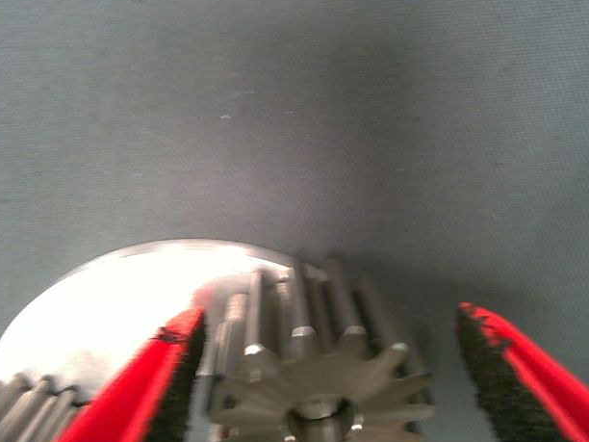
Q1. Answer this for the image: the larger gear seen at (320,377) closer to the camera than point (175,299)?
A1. Yep.

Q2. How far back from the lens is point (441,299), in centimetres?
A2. 11.7 cm.

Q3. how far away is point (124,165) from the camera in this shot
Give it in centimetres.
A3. 9.5 cm.

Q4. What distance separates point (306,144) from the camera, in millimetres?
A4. 96 mm.

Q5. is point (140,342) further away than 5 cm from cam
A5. Yep.

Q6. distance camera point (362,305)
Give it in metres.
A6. 0.088 m.

